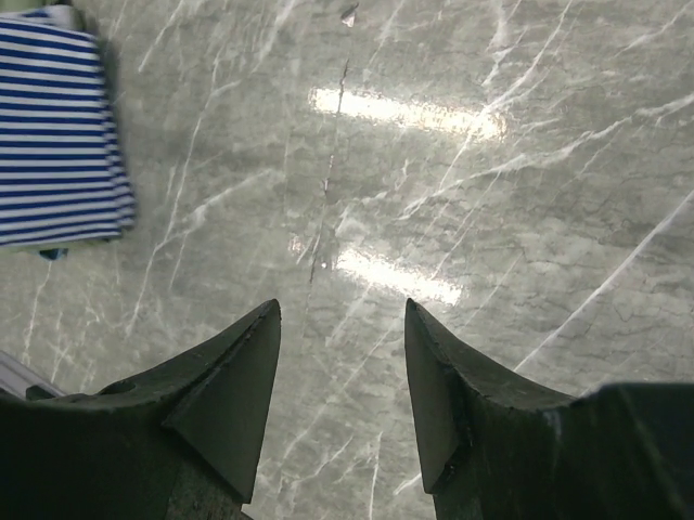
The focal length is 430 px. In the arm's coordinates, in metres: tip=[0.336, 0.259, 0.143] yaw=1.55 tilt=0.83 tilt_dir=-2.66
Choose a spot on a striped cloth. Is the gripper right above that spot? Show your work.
Striped cloth: at (66, 192)
Spot straight below the gripper: (447, 257)
Offset right in the image ≈ -0.309 m
Offset up in the image ≈ 0.039 m
Image right, in the arm's axes = (cos(yaw), sin(yaw)) = (cos(1.55), sin(1.55)) = (0.021, 1.000)
Image up, in the arm's axes = (-sin(yaw), cos(yaw)) = (-1.000, 0.021)
Move = offset right × image right + offset up × image up = -0.309 × (0.021, 1.000) + 0.039 × (-1.000, 0.021) = (-0.045, -0.308) m
Goal = tip + move = (0.336, 0.259) + (-0.045, -0.308) = (0.291, -0.049) m
Distance to move = √((-0.045)² + (-0.308)²) = 0.311 m
Lined up (within 0.02 m)? 0.311 ≥ 0.02, so no
